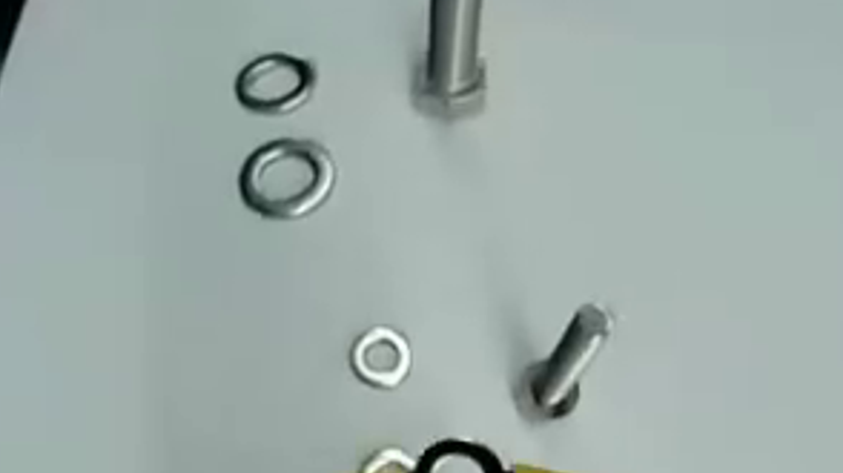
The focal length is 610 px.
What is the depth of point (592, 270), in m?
0.21
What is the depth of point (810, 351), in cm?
19.1
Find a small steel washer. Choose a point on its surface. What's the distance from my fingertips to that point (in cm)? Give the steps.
Where the fingertips would meet: pixel (489, 451), depth ~ 12.8 cm
Small steel washer: pixel (282, 150), depth ~ 23.1 cm
Forward = object depth - fingertip depth = 23.1 - 12.8 = 10.3 cm
Right of the fingertips ~ -7.2 cm
Down from the fingertips ~ -7.6 cm
Total distance = sqrt(forward**2 + right**2 + down**2) = sqrt(10.3**2 + (-7.2)**2 + (-7.6)**2) = 14.7 cm
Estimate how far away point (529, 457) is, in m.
0.17
